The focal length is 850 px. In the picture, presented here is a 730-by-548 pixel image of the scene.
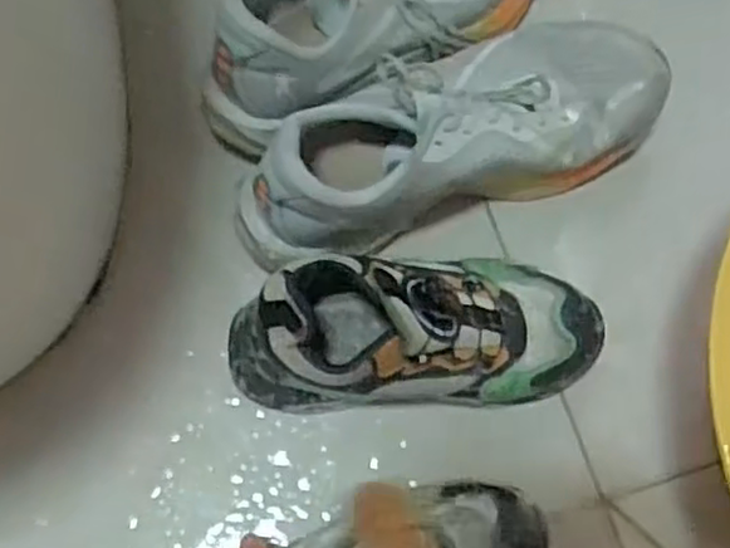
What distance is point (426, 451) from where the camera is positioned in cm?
53.1

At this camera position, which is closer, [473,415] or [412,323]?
[412,323]

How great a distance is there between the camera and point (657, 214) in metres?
0.555

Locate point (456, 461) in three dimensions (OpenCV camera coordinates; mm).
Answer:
(57, 116, 529)

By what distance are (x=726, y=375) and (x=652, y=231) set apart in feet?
0.547

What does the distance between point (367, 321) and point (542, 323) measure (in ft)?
0.344

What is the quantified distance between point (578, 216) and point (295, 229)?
196 mm

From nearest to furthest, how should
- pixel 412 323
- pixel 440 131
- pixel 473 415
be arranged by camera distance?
pixel 412 323, pixel 440 131, pixel 473 415

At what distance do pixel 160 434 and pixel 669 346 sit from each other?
1.044 ft

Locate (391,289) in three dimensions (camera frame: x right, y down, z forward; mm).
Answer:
(14, 8, 444)

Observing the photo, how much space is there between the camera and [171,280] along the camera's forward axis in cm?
54.5

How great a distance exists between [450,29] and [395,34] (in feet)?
0.169

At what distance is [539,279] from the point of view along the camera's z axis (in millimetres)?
513

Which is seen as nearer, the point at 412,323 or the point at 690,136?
the point at 412,323

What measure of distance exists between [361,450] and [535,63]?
0.271 metres

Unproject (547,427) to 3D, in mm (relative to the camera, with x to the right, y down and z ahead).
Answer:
(113, 95, 527)

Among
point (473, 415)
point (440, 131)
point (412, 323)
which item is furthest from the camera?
point (473, 415)

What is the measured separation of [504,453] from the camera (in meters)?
0.526

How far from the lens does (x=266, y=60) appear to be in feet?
1.621

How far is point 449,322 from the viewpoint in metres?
0.456

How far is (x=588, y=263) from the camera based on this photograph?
0.554 metres

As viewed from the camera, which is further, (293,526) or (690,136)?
(690,136)

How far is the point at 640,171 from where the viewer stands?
0.567 meters
